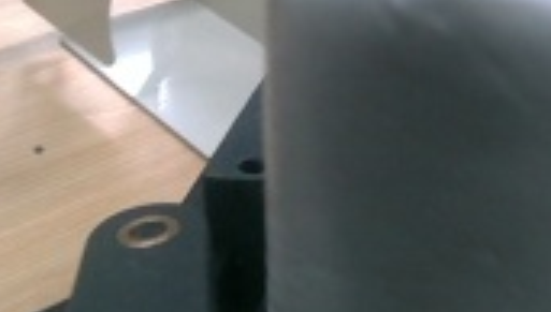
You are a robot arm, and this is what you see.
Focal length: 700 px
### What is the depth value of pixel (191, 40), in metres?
0.403

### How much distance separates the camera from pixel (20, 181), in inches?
12.5

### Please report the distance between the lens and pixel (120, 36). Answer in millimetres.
397

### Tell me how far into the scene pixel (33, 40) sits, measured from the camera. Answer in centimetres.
39.1

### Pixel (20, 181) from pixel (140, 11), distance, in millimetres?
142

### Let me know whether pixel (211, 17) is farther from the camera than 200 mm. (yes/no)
yes

